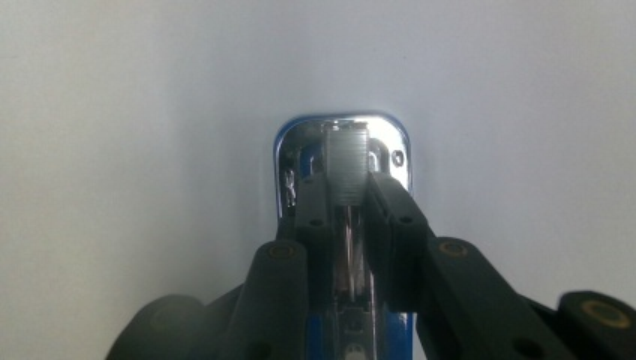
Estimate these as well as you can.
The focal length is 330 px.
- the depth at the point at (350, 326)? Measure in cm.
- Close to 10.7 centimeters.
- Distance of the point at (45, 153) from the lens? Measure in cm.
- Its depth is about 14.6 centimeters.
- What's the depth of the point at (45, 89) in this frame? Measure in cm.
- The depth is 14.5 centimeters.
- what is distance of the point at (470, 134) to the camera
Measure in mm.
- It's 137 millimeters away.
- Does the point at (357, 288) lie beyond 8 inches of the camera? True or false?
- false
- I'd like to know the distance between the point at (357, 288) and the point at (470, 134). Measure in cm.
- roughly 8.1 centimeters
